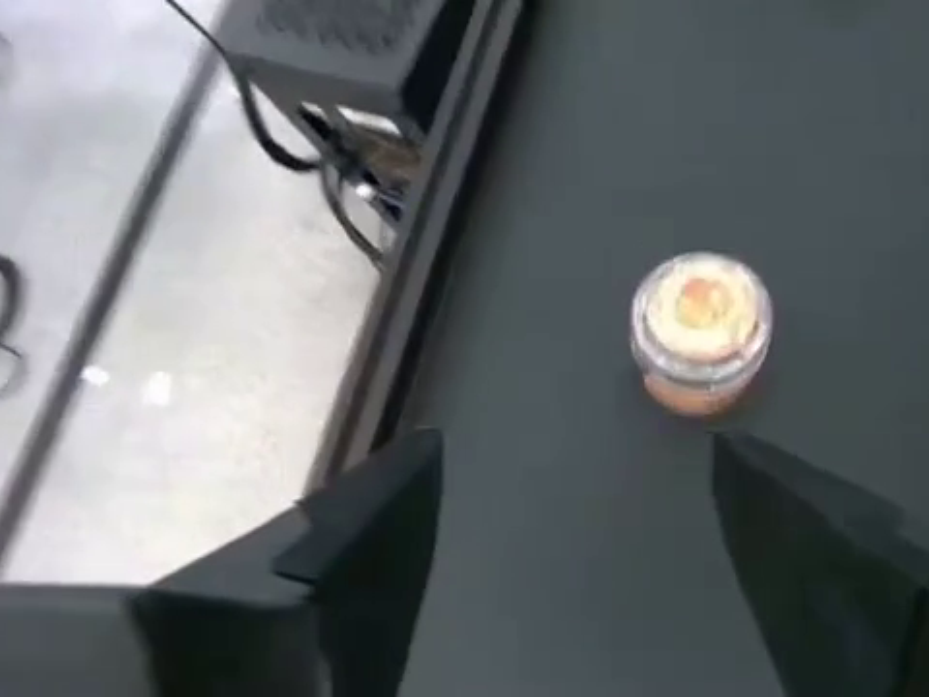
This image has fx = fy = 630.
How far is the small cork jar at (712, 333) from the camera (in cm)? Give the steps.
Actual size ≈ 3.8 cm
Opposite edges: (631, 333), (771, 333)
Size in pixels = 771 - 631 = 140 px
Distance from the camera = focal length × actual size / size in pixels = 630 × 3.8 / 140 = 17.1 cm
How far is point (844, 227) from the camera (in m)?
0.22
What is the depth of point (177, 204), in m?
1.39
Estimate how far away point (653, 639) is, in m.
0.20
